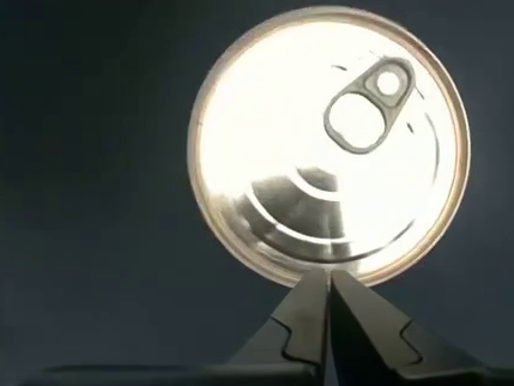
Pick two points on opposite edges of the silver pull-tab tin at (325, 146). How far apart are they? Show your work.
True size ≈ 8.5 cm
Endpoints: (188, 148), (468, 144)
Size in the image = sqrt((468 - 188)^2 + (148 - 144)^2) = 280 px
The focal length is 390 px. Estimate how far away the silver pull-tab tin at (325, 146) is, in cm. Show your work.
Depth = focal length * true size / size in the image = 390 * 8.5 / 280 = 11.8 cm
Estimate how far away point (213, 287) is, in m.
0.16
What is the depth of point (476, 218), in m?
0.16
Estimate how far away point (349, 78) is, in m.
0.12
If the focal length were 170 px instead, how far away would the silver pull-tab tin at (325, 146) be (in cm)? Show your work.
Depth = focal length * true size / size in the image = 170 * 8.5 / 280 = 5.2 cm
